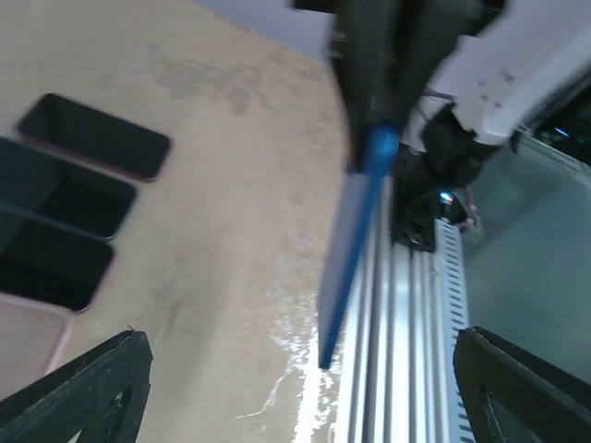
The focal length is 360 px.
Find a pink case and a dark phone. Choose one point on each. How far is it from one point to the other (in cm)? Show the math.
Pink case: at (35, 328), depth: about 28.7 cm
Dark phone: at (52, 265), depth: about 31.2 cm
Difference in the image plane: about 4.8 cm
Depth difference = 31.2 - 28.7 = 2.5 cm
Total distance = sqrt(difference in the image plane^2 + depth difference^2) = sqrt(4.8^2 + 2.5^2) = 5.4 cm
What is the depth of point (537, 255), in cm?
59.3
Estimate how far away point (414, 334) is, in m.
0.42
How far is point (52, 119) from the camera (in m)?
0.39
